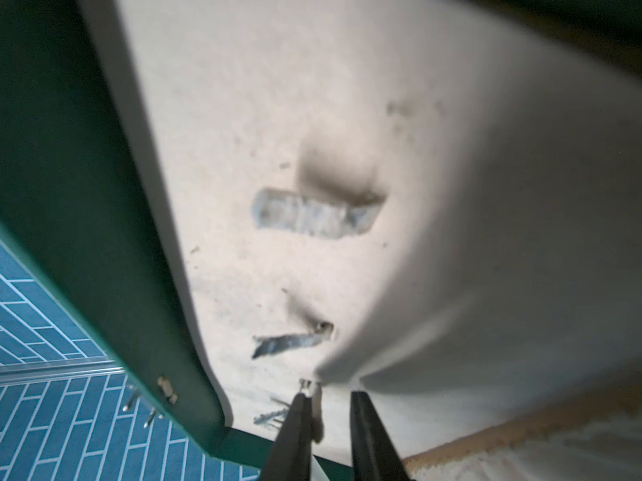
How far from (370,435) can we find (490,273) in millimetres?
49

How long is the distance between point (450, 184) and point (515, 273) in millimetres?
24

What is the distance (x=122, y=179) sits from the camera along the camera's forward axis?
51 millimetres

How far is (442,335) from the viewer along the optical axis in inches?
2.67

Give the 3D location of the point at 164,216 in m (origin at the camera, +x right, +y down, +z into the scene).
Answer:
(-0.033, -0.005, 0.058)

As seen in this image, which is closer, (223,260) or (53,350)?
(223,260)

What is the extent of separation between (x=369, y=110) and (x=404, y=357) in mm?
65

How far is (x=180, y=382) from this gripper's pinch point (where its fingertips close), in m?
0.055

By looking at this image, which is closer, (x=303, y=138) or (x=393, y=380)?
(x=303, y=138)

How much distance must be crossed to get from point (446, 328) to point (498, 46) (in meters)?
0.054

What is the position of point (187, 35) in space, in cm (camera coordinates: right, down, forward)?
(-1.8, -2.6, 3.7)

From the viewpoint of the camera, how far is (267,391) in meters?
0.119

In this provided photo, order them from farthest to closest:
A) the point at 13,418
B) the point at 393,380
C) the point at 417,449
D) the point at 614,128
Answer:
the point at 13,418 → the point at 417,449 → the point at 393,380 → the point at 614,128

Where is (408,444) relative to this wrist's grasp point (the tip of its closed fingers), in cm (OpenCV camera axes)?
(4.3, 4.5, 4.3)

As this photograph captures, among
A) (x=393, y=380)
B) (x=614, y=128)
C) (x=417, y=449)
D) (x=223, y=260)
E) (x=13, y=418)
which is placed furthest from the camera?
(x=13, y=418)

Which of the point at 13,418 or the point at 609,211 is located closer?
the point at 609,211

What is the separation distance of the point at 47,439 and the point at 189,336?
82.9 cm

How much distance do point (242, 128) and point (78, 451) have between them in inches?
34.15

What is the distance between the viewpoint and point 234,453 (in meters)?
0.174

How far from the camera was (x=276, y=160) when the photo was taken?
0.045 metres

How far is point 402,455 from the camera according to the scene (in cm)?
15.3

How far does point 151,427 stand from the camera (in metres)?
0.628

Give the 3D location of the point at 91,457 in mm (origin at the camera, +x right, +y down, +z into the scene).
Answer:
(-497, 438, 576)

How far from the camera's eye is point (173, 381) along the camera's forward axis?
9.5cm

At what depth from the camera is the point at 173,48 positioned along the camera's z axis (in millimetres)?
39

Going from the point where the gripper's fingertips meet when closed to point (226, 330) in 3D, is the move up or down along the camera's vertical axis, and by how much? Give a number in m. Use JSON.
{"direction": "up", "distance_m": 0.026}

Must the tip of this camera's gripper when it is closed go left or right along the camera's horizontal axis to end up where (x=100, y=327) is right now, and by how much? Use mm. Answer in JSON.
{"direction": "left", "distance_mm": 48}
